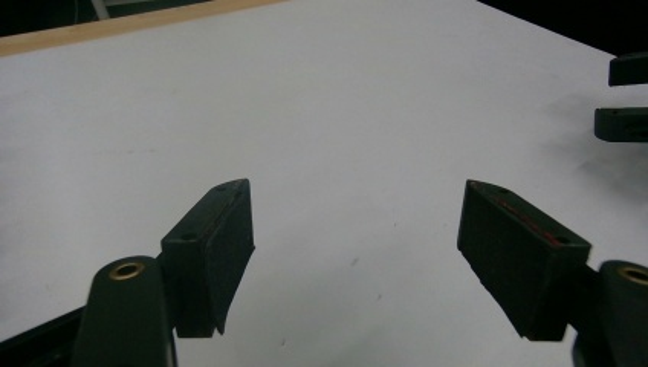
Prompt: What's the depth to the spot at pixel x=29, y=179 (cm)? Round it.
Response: 20 centimetres.

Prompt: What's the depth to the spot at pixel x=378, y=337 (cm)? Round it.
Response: 15 centimetres.

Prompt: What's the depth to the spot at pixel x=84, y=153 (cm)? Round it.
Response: 22 centimetres.

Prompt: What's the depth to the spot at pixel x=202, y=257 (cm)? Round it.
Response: 7 centimetres.

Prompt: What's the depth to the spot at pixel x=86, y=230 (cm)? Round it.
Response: 18 centimetres.

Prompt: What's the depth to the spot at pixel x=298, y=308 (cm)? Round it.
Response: 16 centimetres.

